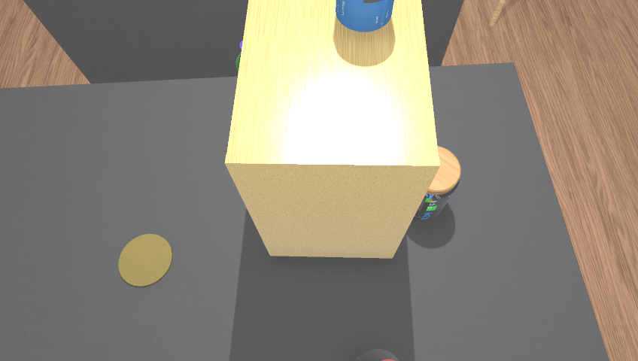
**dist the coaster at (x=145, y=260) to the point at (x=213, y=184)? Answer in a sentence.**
The segment joining the coaster at (x=145, y=260) and the point at (x=213, y=184) has a length of 171 mm.

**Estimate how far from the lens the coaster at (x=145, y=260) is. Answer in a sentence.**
Looking through the camera, the coaster at (x=145, y=260) is about 687 mm away.

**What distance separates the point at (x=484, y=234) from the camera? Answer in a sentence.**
Relative to the camera, the point at (x=484, y=234) sits at a depth of 697 mm.

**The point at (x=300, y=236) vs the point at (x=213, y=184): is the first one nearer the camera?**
Yes.

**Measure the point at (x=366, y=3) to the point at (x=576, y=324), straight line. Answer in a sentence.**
As the crow flies, the point at (x=366, y=3) to the point at (x=576, y=324) is 571 mm.

